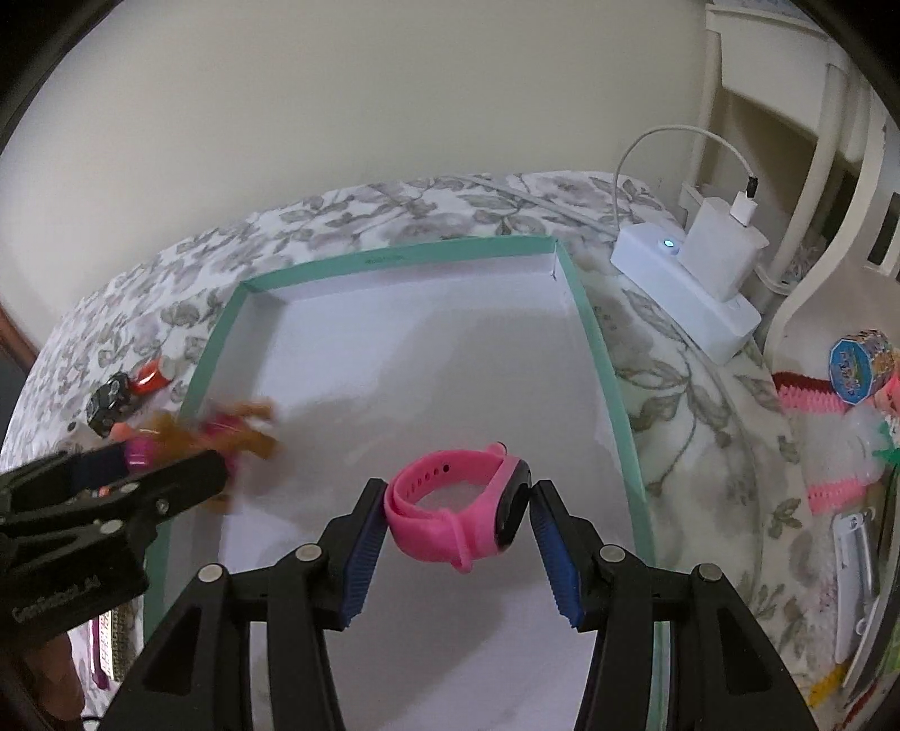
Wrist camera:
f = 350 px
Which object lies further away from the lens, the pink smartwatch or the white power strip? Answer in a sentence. The white power strip is farther.
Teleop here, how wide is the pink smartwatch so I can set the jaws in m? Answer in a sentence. It measures about 0.05 m.
